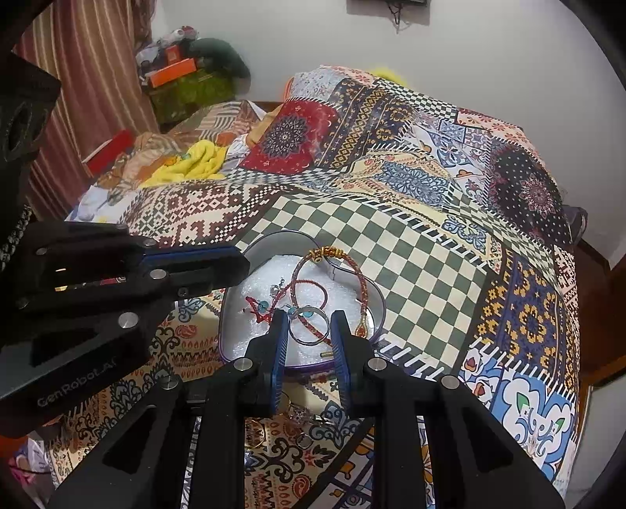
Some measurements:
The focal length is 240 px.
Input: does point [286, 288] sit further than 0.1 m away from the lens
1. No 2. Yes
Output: 2
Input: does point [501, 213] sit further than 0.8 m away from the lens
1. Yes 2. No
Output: 2
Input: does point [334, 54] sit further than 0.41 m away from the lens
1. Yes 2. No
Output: 1
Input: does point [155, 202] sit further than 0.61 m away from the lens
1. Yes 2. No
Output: 2
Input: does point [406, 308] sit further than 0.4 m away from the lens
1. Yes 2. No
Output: 2
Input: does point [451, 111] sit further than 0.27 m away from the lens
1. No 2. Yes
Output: 2
